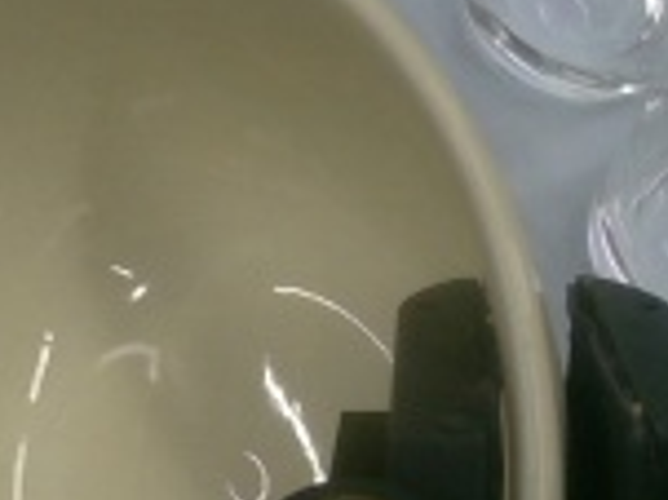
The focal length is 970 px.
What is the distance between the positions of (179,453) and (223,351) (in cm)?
1.7

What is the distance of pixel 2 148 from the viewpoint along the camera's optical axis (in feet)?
0.437

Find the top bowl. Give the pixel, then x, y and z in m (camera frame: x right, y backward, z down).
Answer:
(6, 426), at (-0.048, -0.148, 0.027)

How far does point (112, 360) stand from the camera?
153 mm

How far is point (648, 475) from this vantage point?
0.225ft

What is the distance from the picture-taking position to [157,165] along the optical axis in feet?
0.457

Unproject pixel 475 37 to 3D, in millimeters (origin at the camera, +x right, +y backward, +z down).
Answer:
(37, -251, -55)

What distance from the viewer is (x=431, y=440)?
0.240ft

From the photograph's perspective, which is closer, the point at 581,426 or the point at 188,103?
the point at 581,426

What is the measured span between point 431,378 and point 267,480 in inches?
2.78

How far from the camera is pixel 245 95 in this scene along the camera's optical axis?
124mm

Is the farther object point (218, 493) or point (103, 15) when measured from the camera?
point (218, 493)

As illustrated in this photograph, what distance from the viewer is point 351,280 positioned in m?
0.137

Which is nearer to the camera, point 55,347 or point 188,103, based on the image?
point 188,103

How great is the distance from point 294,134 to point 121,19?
25 mm

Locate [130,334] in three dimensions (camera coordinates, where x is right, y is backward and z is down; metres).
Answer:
(-0.031, -0.154, 0.013)

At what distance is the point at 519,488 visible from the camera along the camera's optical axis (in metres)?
0.075

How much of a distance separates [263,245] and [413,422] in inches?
2.82
